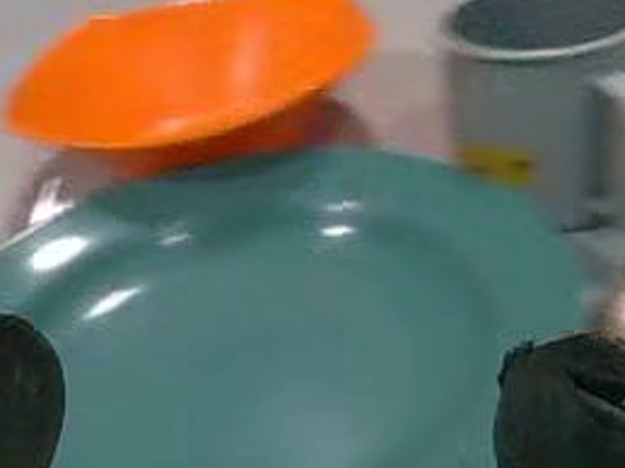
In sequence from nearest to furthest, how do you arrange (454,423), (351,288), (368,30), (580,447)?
1. (580,447)
2. (454,423)
3. (351,288)
4. (368,30)

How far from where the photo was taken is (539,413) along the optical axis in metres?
0.093

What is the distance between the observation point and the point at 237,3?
1.785 ft

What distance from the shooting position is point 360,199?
0.407 metres

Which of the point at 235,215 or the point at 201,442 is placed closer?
the point at 201,442

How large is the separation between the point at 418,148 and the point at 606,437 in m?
0.414

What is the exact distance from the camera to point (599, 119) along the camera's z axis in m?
0.378

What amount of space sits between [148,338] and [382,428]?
0.107 metres

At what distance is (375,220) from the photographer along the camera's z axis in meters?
0.400

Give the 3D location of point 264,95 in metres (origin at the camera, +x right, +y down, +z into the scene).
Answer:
(-0.026, -0.071, 0.517)

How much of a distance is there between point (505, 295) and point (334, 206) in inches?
3.75

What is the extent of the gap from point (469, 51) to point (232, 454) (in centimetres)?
17.6

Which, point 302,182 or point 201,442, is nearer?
point 201,442

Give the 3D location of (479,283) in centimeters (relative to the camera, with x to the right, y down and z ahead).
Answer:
(5.7, 1.8, 35.1)

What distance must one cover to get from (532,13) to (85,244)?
0.689 feet

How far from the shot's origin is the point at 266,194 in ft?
1.379

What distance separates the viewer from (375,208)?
402mm

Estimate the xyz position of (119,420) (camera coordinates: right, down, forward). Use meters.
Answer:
(-0.068, 0.066, 0.340)

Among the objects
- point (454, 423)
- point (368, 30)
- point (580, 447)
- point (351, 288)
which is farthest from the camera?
point (368, 30)

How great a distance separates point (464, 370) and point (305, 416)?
0.177 ft

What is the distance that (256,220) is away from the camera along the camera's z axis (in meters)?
0.416

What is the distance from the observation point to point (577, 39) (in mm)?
427

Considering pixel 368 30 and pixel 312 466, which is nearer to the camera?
pixel 312 466
